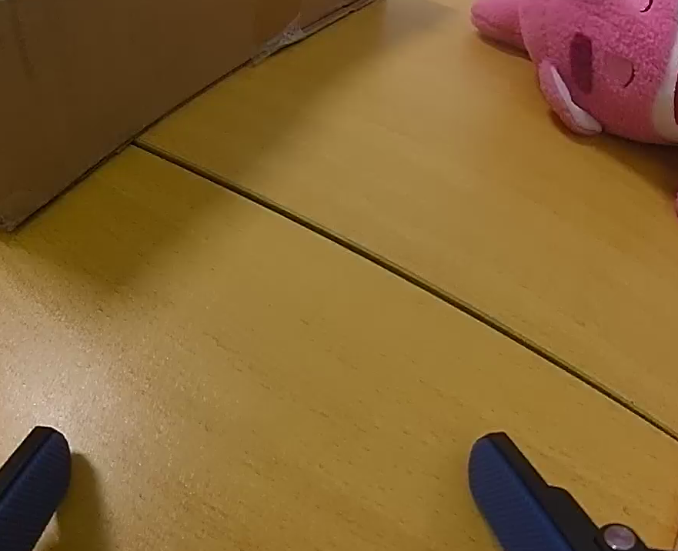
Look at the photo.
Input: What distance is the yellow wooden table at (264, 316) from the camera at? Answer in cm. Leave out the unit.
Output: 13.7
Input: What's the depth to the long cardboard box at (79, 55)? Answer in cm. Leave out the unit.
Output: 12.9
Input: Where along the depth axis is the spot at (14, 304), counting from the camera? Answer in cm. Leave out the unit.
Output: 12.7
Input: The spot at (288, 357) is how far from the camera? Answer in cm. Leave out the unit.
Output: 13.0
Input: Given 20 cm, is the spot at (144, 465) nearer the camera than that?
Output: Yes.
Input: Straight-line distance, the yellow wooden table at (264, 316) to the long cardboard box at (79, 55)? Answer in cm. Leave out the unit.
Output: 10.8
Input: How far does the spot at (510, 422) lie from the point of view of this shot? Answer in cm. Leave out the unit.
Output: 12.5
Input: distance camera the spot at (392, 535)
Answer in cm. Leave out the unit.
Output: 10.2
